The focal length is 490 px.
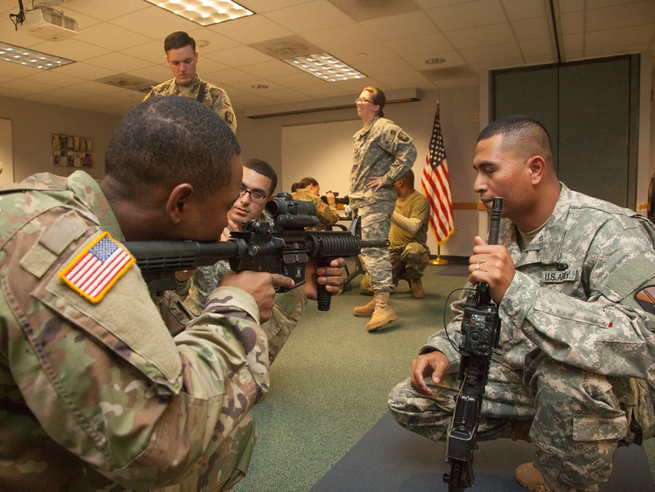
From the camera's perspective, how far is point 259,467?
1.89 m

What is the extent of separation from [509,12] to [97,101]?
283 inches

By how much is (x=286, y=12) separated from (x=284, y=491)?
4.44 metres

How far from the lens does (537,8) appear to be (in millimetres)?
4872

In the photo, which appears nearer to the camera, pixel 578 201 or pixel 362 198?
pixel 578 201

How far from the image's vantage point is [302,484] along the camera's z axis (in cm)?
177

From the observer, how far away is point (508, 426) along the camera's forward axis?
1776mm

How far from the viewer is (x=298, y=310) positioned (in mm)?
1579

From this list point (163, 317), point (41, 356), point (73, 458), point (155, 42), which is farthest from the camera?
point (155, 42)

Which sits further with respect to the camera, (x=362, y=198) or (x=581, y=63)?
(x=581, y=63)

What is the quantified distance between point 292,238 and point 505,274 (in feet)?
2.03

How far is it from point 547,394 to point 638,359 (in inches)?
10.4

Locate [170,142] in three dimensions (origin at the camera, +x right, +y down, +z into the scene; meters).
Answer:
(-0.28, -0.19, 0.87)

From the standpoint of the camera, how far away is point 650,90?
647 cm

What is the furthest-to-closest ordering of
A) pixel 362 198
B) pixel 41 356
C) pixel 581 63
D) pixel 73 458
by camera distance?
pixel 581 63
pixel 362 198
pixel 73 458
pixel 41 356

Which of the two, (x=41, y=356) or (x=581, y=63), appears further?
(x=581, y=63)

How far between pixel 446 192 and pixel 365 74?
2.31 m

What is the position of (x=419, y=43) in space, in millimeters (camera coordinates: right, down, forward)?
(1098, -2424, 5852)

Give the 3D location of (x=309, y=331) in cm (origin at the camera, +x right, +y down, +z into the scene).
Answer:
(-15, 69, 392)

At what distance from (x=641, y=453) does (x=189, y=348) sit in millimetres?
2017

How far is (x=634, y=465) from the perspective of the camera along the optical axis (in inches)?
74.6

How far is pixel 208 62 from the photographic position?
21.0 feet

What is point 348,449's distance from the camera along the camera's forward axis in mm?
2045
